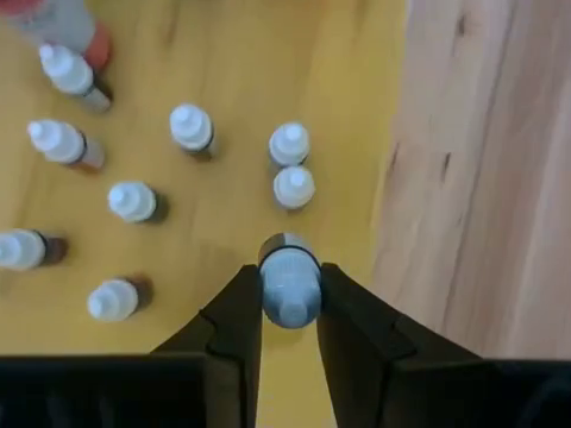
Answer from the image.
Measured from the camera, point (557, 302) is 20.0 cm away.
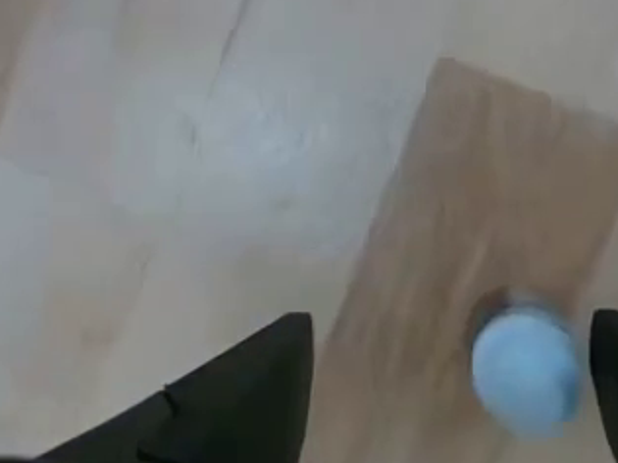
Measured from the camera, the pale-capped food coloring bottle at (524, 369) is 10.4 cm away.
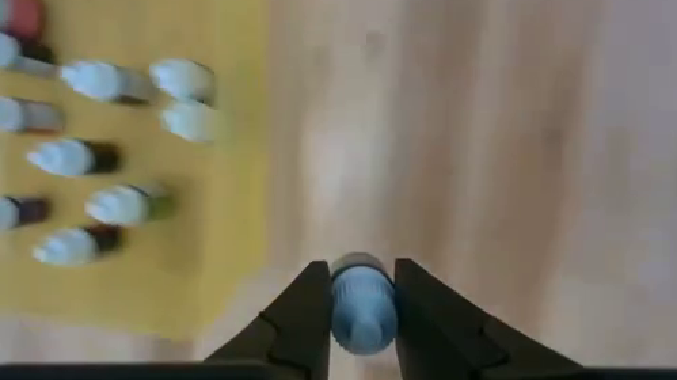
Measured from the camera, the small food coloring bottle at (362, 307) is 8.8 cm away.
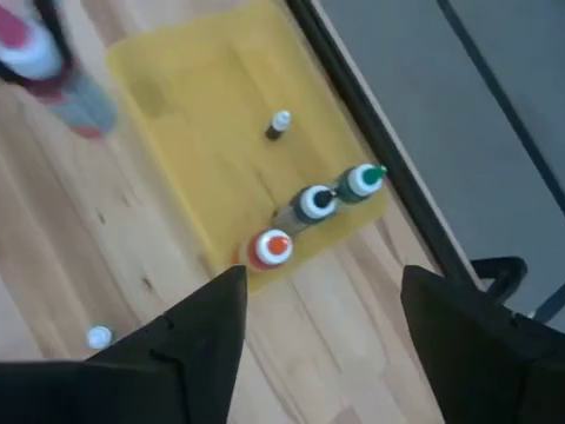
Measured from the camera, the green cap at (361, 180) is 34.8 cm away.
